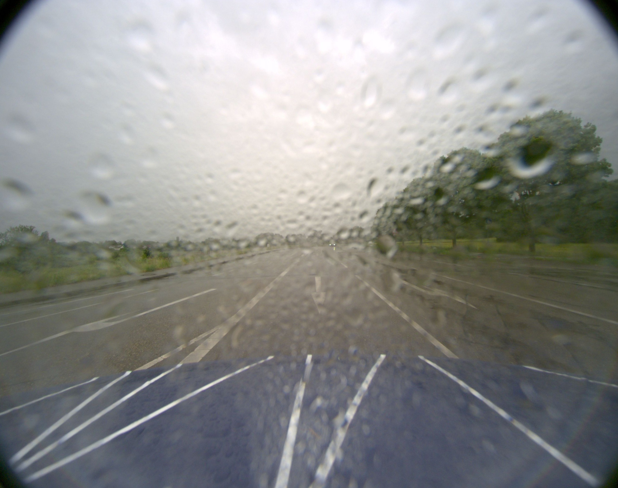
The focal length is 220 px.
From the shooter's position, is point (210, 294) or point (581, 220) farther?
point (581, 220)

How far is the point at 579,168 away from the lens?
13989 mm

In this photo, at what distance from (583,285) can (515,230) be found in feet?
202

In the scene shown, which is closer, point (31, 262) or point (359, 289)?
point (359, 289)

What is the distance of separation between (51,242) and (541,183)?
57096mm

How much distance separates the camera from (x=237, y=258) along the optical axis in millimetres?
22682

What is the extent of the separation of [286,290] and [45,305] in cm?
848

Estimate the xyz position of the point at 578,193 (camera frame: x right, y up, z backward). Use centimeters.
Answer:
(1832, 364, -1482)

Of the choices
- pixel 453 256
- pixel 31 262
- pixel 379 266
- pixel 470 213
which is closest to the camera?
pixel 379 266

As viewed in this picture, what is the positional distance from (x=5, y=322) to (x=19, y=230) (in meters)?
39.4

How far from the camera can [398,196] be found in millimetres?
37060

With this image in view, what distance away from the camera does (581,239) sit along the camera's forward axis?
38.3 m

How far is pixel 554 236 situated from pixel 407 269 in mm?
53609

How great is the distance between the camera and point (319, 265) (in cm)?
1506

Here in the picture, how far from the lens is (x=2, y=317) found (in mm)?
6177

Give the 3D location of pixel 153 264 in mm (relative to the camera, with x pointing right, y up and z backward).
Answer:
(-11669, -1364, -16197)

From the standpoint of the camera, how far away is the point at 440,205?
24998 millimetres

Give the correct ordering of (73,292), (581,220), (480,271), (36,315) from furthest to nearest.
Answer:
(581,220)
(480,271)
(73,292)
(36,315)

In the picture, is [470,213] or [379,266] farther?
[470,213]

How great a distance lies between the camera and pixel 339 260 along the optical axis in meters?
18.2

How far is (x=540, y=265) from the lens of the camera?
12443mm

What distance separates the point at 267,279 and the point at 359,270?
4.98 m

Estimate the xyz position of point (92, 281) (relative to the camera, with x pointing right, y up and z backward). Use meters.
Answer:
(-10.73, -1.71, -10.68)
